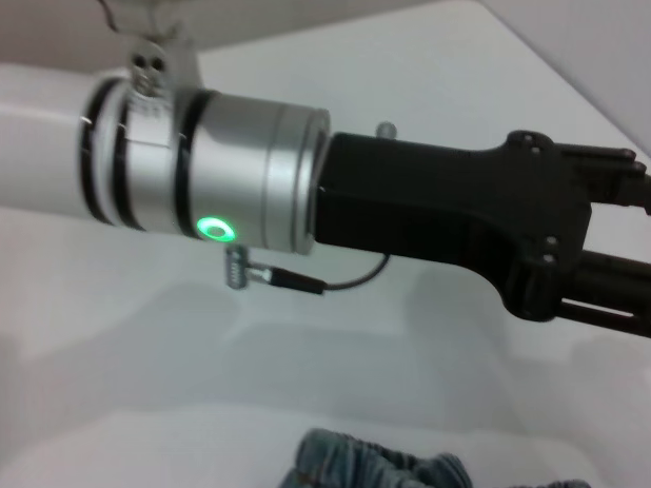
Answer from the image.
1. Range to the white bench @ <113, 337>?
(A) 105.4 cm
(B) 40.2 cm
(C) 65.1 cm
B
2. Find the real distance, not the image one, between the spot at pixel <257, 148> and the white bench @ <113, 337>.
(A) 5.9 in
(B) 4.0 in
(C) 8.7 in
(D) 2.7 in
C
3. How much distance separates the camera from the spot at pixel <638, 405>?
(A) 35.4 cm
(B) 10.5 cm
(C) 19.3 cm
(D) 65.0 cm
A
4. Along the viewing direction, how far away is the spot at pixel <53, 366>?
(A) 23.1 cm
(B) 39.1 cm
B
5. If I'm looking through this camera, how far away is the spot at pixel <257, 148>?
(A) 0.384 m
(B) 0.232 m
B
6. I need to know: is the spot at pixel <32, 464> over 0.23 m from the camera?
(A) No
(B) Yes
B
